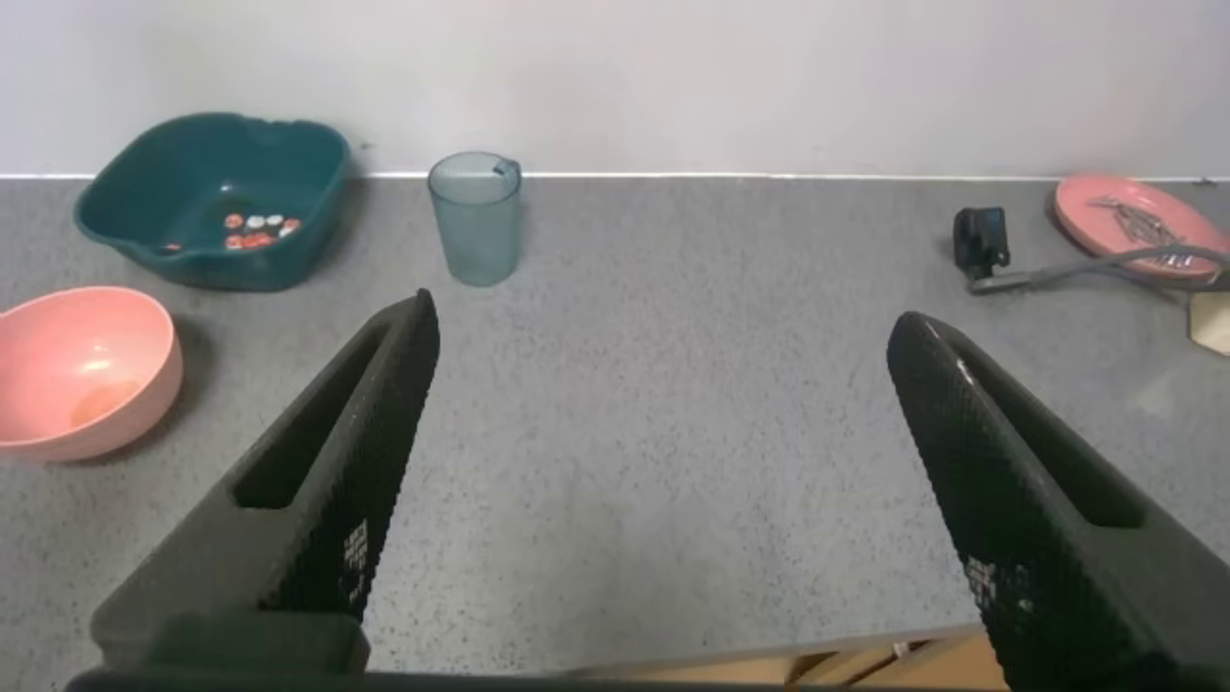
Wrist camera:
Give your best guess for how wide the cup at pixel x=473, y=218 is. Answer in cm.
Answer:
7.7 cm.
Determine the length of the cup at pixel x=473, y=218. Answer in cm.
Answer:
12.8 cm.
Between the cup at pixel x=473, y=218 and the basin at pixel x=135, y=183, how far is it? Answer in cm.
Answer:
34.2 cm.
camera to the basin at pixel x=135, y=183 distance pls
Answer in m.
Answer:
0.597 m.
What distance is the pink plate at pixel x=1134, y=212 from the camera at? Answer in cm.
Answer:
80.5 cm.
